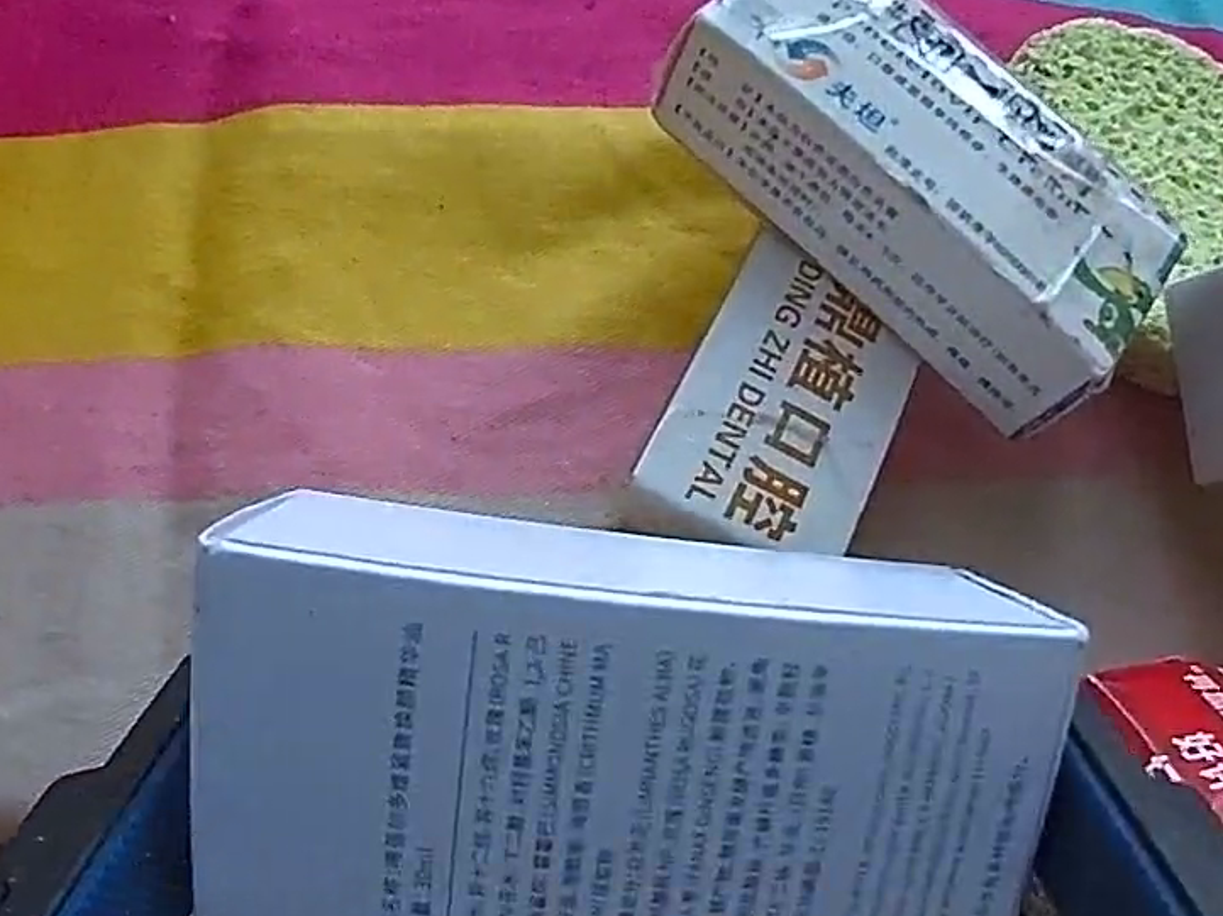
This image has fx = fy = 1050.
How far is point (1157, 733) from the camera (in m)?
0.111
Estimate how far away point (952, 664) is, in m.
0.089
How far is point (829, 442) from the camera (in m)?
0.138
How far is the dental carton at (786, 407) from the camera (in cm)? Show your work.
Physical size: about 2.9 cm
Edge pixels: (694, 357), (883, 460)
Size in the image = sqrt((883 - 694)^2 + (460 - 357)^2) = 215 px
Depth = focal length * physical size / size in the image = 1050 * 2.9 / 215 = 14.2 cm
